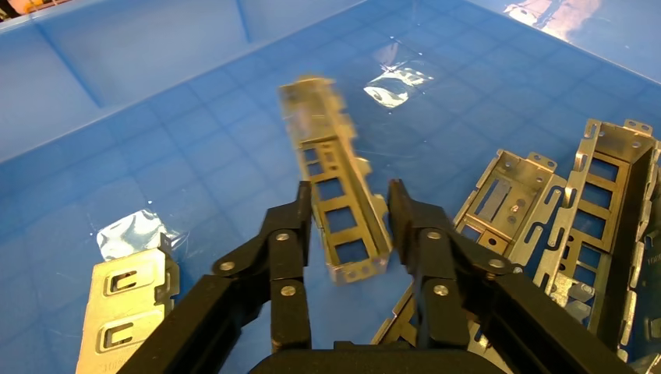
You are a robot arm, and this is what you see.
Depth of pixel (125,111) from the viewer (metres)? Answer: Approximately 0.336m
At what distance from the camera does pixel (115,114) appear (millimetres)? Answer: Approximately 335mm
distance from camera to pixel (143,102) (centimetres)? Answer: Approximately 34.2cm
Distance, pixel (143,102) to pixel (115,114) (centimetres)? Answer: Approximately 2.9cm
